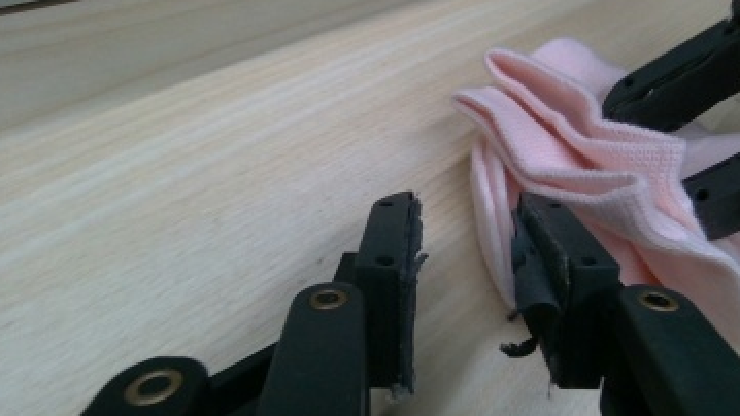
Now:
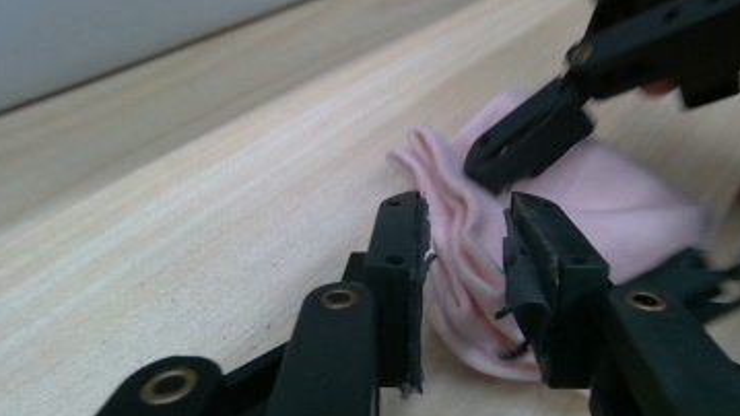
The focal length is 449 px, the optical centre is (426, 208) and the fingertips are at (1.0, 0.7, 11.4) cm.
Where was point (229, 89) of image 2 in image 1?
[285, 14]
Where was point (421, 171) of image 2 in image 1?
[486, 125]
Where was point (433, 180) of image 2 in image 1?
[498, 138]
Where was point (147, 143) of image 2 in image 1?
[196, 55]
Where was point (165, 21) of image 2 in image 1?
out of view
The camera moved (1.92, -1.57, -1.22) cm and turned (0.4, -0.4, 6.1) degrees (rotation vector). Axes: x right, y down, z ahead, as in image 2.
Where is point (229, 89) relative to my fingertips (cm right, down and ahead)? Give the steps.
In image 1: (285, 14)
Lens distortion: small
Corrected for the turn = (285, 14) rotated by (-0.4, 0.4, -6.1) degrees = (269, 34)
Shift in y = 34 - 89 = -55 px
Pixels from centre = 34 - 208 = -174 px
Depth = (focal length * move down - pixels from centre * move ahead) / shift = (449 * (-1.57) - (-174) * (-1.22)) / (-55) = (-704.93 - 212.28) / (-55) = -917.21 / (-55) = 16.7 cm
Right of the camera = (x - centre x) * depth / focal length = (229 - 426) * 16.7 / 449 = -7.3 cm
Down from the camera = (y - centre y) * depth / focal length = (89 - 208) * 16.7 / 449 = -4.4 cm
From the fingertips = (right, down, depth) - fingertips = (-7.3, -4.4, 16.7) - (1.0, 0.7, 11.4) = (-8.3, -5.1, 5.3) cm
Would the fingertips close on that exact spot? no
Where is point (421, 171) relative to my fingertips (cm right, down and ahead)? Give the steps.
In image 1: (486, 125)
Lens distortion: small
Corrected for the turn = (486, 125) rotated by (-0.4, 0.4, -6.1) degrees = (480, 122)
Shift in x = 480 - 421 = 59 px
Pixels from centre = 480 - 426 = 54 px
Depth = (focal length * move right - pixels from centre * move ahead) / shift = (449 * 1.92 - 54 * (-1.22)) / 59 = (862.08 - (-65.88)) / 59 = 927.96 / 59 = 15.7 cm
Right of the camera = (x - centre x) * depth / focal length = (421 - 426) * 15.7 / 449 = -0.2 cm
Down from the camera = (y - centre y) * depth / focal length = (171 - 208) * 15.7 / 449 = -1.3 cm
From the fingertips = (right, down, depth) - fingertips = (-0.2, -1.3, 15.7) - (1.0, 0.7, 11.4) = (-1.2, -2.0, 4.3) cm
Would the fingertips close on that exact spot? no
